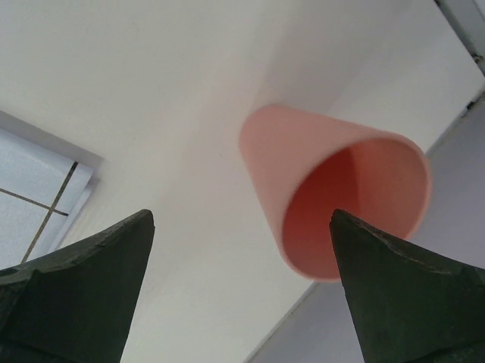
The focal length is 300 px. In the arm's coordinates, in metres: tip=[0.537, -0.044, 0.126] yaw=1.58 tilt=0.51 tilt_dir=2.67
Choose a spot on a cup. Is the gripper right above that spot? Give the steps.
Cup: pixel (333, 189)
Spot straight below the gripper: (207, 145)
Gap right in the image ≈ 0.083 m
Gap up in the image ≈ -0.020 m
Image right, in the arm's axes = (cos(yaw), sin(yaw)) = (cos(1.58), sin(1.58)) = (-0.009, 1.000)
Image up, in the arm's axes = (-sin(yaw), cos(yaw)) = (-1.000, -0.009)
Move = gap right × image right + gap up × image up = 0.083 × (-0.009, 1.000) + (-0.020) × (-1.000, -0.009) = (0.019, 0.083) m
Target = tip + move = (0.537, -0.044) + (0.019, 0.083) = (0.556, 0.039) m
Length of the move = √(0.019² + 0.083²) = 0.085 m
Lined up (within 0.02 m)? 0.085 ≥ 0.02, so no
